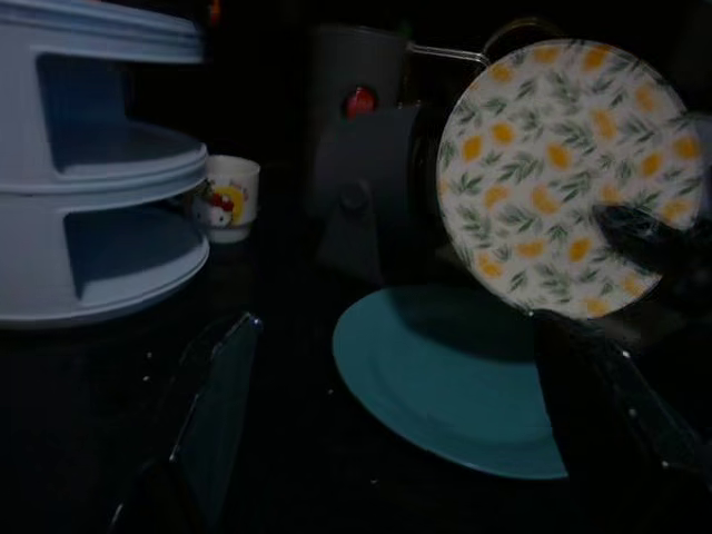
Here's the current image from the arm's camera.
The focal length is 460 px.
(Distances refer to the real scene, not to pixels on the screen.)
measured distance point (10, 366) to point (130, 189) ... 14.0 centimetres
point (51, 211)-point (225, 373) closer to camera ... point (225, 373)
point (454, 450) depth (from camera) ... 25.5 centimetres
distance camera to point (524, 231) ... 31.0 centimetres
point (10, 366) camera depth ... 29.1 centimetres
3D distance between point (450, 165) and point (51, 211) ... 26.0 centimetres
